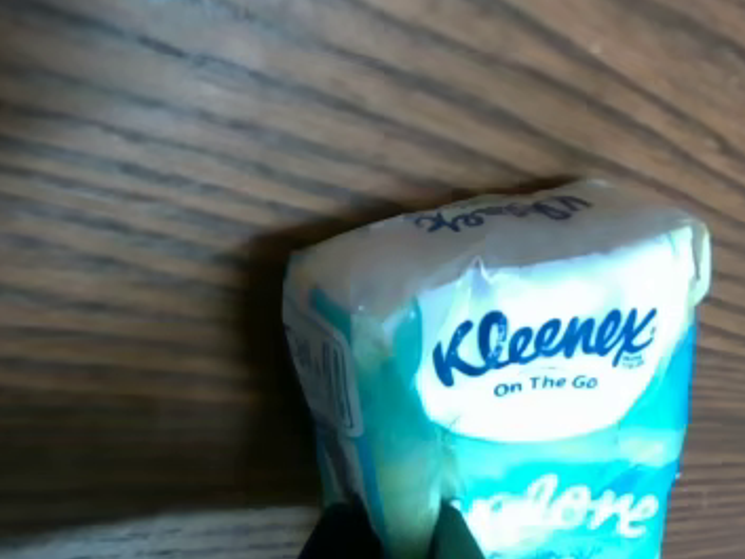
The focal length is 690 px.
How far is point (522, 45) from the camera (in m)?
0.091
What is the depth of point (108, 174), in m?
0.072
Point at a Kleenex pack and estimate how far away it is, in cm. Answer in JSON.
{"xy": [490, 315], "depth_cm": 7.6}
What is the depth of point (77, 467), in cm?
8.3
